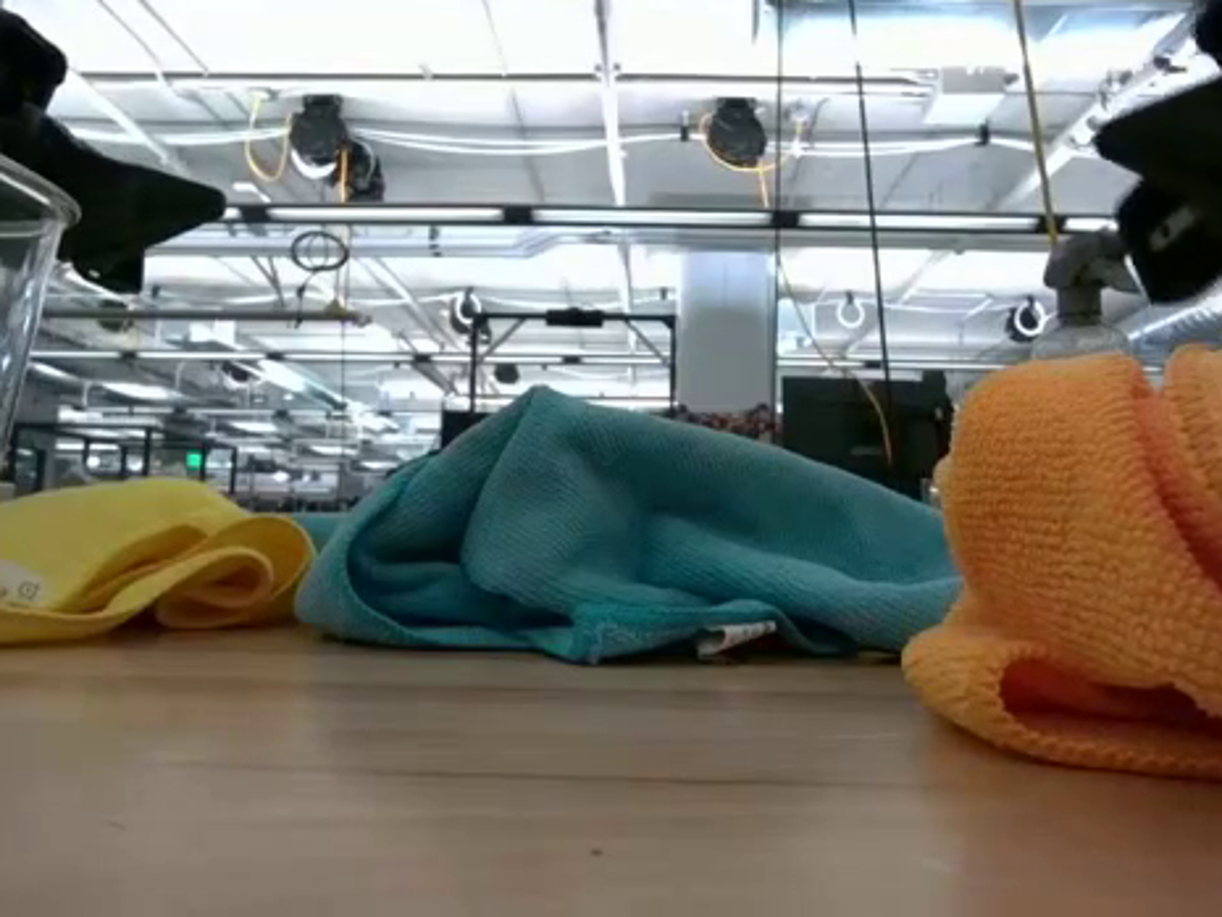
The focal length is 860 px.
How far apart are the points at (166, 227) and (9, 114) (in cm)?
9.0
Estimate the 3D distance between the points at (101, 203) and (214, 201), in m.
0.046
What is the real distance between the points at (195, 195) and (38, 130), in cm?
6.4
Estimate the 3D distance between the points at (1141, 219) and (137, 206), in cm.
47.6
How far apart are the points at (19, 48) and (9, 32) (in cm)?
1.0
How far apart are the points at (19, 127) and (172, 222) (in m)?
0.065
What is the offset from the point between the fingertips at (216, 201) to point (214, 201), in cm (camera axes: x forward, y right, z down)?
-0.5, 0.1, 0.1
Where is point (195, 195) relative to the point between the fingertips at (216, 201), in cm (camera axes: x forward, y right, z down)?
-0.7, -0.6, 0.0
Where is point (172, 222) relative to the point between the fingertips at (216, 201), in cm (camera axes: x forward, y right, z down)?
-0.6, -1.8, 1.1
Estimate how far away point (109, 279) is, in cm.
45.1
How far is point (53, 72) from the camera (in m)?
0.416
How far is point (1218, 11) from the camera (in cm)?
37.3
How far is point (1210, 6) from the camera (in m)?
0.374
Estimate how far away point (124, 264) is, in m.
0.481
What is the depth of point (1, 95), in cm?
39.1
